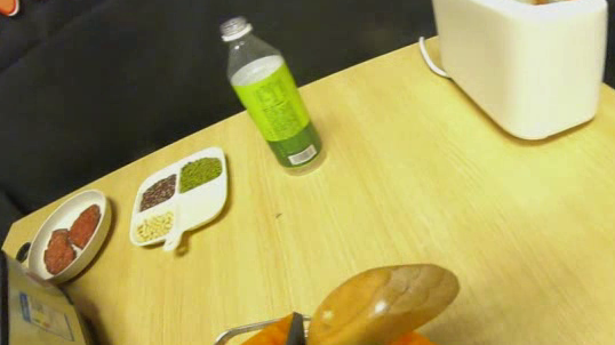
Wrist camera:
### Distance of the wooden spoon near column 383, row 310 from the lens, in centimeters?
About 10.8 centimeters.

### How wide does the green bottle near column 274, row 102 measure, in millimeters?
About 63 millimeters.

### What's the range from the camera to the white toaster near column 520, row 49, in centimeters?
About 27.6 centimeters.

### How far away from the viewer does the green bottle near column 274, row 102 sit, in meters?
About 0.389 meters.

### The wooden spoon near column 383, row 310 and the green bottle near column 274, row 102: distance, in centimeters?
About 31.5 centimeters.

